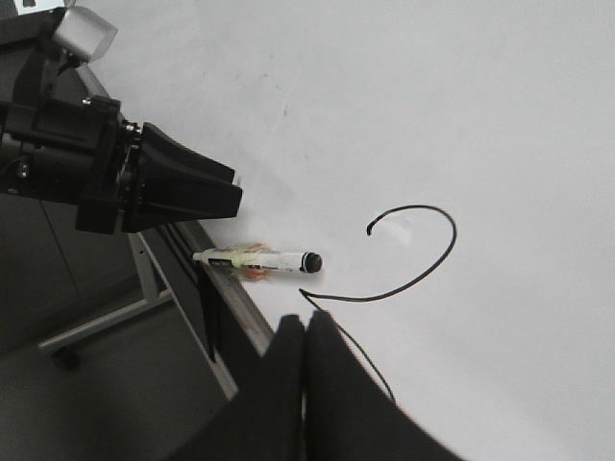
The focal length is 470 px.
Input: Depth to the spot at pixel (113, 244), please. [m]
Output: 1.188
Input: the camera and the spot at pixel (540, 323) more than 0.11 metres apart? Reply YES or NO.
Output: YES.
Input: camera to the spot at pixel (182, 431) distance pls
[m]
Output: 1.108
